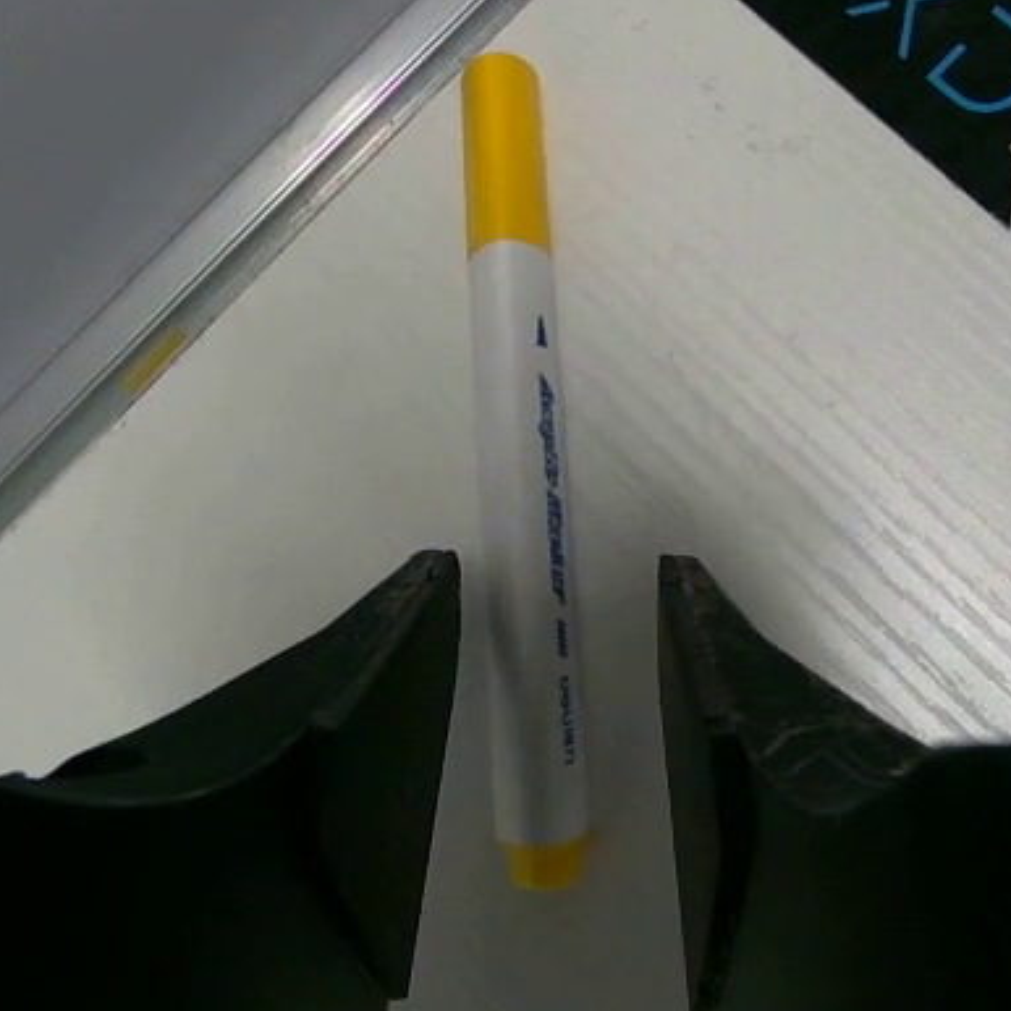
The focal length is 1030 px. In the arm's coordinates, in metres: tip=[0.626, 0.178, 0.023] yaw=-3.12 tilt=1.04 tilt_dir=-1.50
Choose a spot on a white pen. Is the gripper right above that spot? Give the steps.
White pen: pixel (525, 519)
Spot straight below the gripper: (557, 579)
Error right in the picture ≈ -0.005 m
Error up in the picture ≈ 0.009 m
Picture right, in the arm's axes = (cos(yaw), sin(yaw)) = (cos(-3.12), sin(-3.12)) = (-1.000, -0.022)
Picture up, in the arm's axes = (-sin(yaw), cos(yaw)) = (0.022, -1.000)
Move = error right × picture right + error up × picture up = -0.005 × (-1.000, -0.022) + 0.009 × (0.022, -1.000) = (0.005, -0.009) m
New position = tip + move = (0.626, 0.178) + (0.005, -0.009) = (0.631, 0.169) m
Length of the move = √(0.005² + (-0.009)²) = 0.010 m
Lined up (within 0.02 m)? 0.010 < 0.02, so yes
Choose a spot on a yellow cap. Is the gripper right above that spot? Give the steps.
Yellow cap: pixel (501, 87)
Spot straight below the gripper: (557, 579)
Error right in the picture ≈ -0.009 m
Error up in the picture ≈ 0.077 m
Picture right, in the arm's axes = (cos(yaw), sin(yaw)) = (cos(-3.12), sin(-3.12)) = (-1.000, -0.022)
Picture up, in the arm's axes = (-sin(yaw), cos(yaw)) = (0.022, -1.000)
Move = error right × picture right + error up × picture up = -0.009 × (-1.000, -0.022) + 0.077 × (0.022, -1.000) = (0.011, -0.077) m
New position = tip + move = (0.626, 0.178) + (0.011, -0.077) = (0.637, 0.101) m
Length of the move = √(0.011² + (-0.077)²) = 0.078 m
Lined up (within 0.02 m)? 0.078 ≥ 0.02, so no
